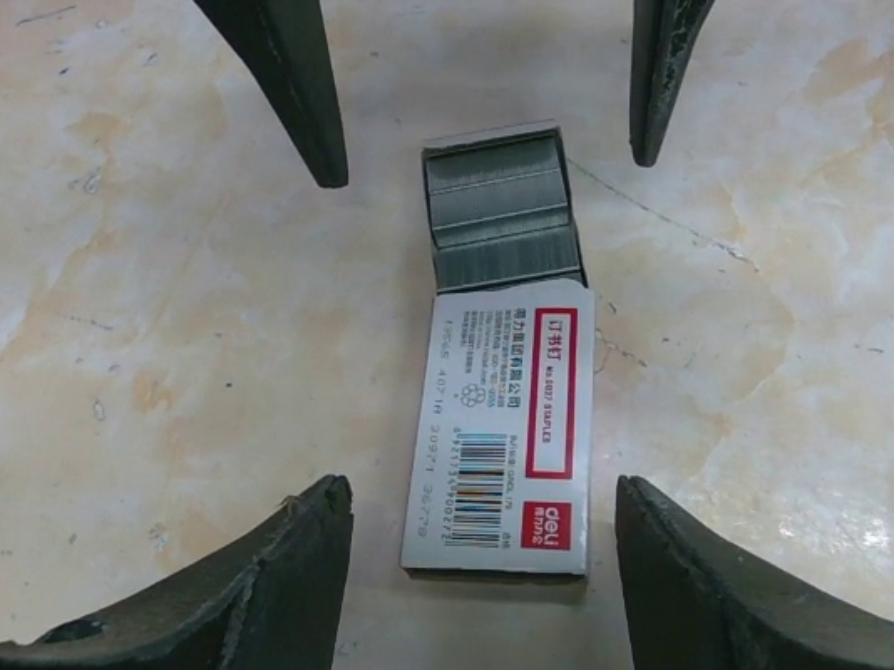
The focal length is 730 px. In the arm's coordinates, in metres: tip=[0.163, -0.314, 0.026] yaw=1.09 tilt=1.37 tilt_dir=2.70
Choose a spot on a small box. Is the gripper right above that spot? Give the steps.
Small box: pixel (496, 518)
Spot straight below the gripper: (483, 500)
Gap right in the image ≈ 0.003 m
Gap up in the image ≈ -0.003 m
Image right, in the arm's axes = (cos(yaw), sin(yaw)) = (cos(1.09), sin(1.09)) = (0.462, 0.887)
Image up, in the arm's axes = (-sin(yaw), cos(yaw)) = (-0.887, 0.462)
Move = gap right * image right + gap up * image up = 0.003 * (0.462, 0.887) + (-0.003) * (-0.887, 0.462) = (0.004, 0.001) m
Target = tip + move = (0.163, -0.314) + (0.004, 0.001) = (0.167, -0.313) m
Distance to move = sqrt(0.004^2 + 0.001^2) = 0.004 m
Lined up (within 0.02 m)? 0.004 < 0.02, so yes
